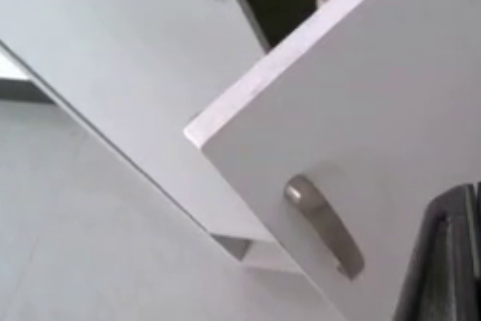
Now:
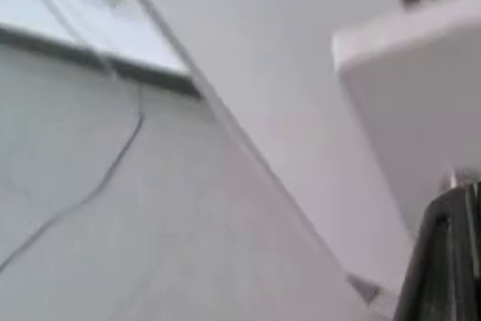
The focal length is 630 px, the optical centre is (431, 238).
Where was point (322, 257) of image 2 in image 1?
[188, 228]
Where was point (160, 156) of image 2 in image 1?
[4, 164]
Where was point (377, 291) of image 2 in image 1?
[248, 245]
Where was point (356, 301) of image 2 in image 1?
[227, 258]
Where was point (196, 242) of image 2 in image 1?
[61, 239]
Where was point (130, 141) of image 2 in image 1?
out of view
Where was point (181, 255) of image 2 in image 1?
[48, 254]
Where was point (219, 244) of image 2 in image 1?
[84, 236]
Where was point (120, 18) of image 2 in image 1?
out of view
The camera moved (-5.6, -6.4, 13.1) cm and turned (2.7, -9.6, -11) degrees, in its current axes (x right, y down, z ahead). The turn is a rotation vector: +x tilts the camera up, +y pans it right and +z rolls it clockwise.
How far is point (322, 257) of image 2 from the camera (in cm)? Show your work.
In image 1: (188, 228)
Lens distortion: small
Without the rotation = (188, 228) rotated by (-2.7, 9.6, 11) degrees = (306, 223)
Disparity in y = 223 - 257 = -34 px
Pixels from centre = 223 - 238 = -15 px
Depth = (focal length * move down - pixels from centre * move ahead) / disparity = (630 * (-6.4) - (-15) * 13.1) / (-34) = (-4032 - (-196.5)) / (-34) = -3835.5 / (-34) = 112.8 cm
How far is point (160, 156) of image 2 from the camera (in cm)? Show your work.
In image 1: (4, 164)
Lens distortion: small
Without the rotation = (4, 164) rotated by (-2.7, 9.6, 11) degrees = (162, 136)
Disparity in y = 136 - 156 = -20 px
Pixels from centre = 136 - 238 = -102 px
Depth = (focal length * move down - pixels from centre * move ahead) / disparity = (630 * (-6.4) - (-102) * 13.1) / (-20) = (-4032 - (-1336.2)) / (-20) = -2695.8 / (-20) = 134.8 cm
